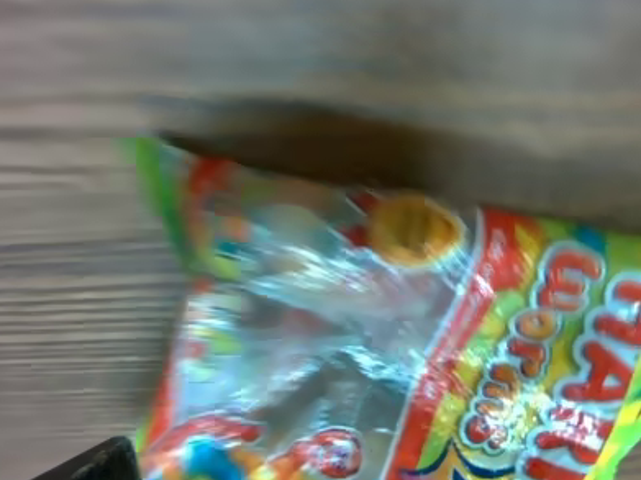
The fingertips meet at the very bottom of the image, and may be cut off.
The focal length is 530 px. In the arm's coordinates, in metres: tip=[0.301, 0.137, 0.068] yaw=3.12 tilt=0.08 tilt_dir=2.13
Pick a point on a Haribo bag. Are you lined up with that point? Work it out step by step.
Haribo bag: at (446, 357)
Going straight down, the gripper lands at: (386, 325)
Offset right in the picture: about 0.015 m
Offset up in the picture: about -0.010 m
Picture right, in the arm's axes = (cos(yaw), sin(yaw)) = (cos(3.12), sin(3.12)) = (-1.000, 0.022)
Picture up, in the arm's axes = (-sin(yaw), cos(yaw)) = (-0.022, -1.000)
Move = offset right * picture right + offset up * picture up = 0.015 * (-1.000, 0.022) + (-0.010) * (-0.022, -1.000) = (-0.015, 0.010) m
Target = tip + move = (0.301, 0.137) + (-0.015, 0.010) = (0.286, 0.147) m
Distance to move = sqrt((-0.015)^2 + 0.010^2) = 0.018 m
Lined up (within 0.02 m)? 0.018 < 0.02, so yes
